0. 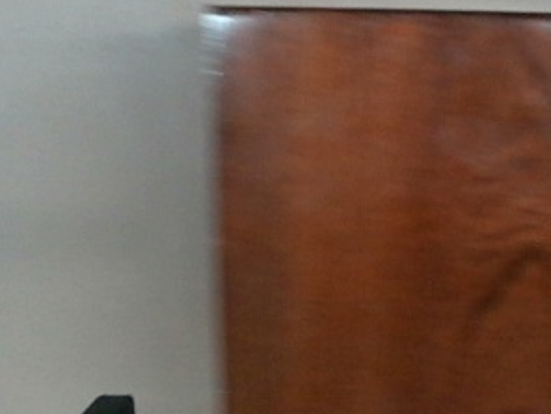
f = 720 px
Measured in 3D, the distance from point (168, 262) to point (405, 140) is 31 cm.
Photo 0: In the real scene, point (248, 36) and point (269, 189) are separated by 7 cm, point to point.
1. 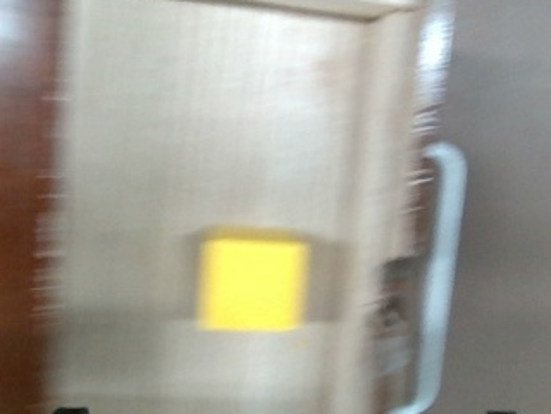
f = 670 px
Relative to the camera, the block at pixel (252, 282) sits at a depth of 36 cm.
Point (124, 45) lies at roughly 37 cm from the camera.
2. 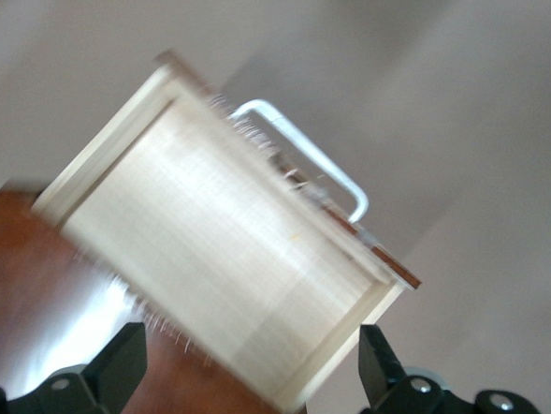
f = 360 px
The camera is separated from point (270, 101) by 51 cm.
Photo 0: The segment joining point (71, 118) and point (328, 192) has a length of 30 cm.
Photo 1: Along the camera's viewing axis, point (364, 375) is 38 cm out.
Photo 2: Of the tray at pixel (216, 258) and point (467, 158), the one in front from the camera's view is the tray at pixel (216, 258).
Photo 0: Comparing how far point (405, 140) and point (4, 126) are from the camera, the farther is point (4, 126).
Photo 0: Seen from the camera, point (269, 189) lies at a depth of 36 cm.
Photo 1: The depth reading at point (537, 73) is 51 cm.
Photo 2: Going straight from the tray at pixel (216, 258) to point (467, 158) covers 37 cm.
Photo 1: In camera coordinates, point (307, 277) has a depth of 41 cm.
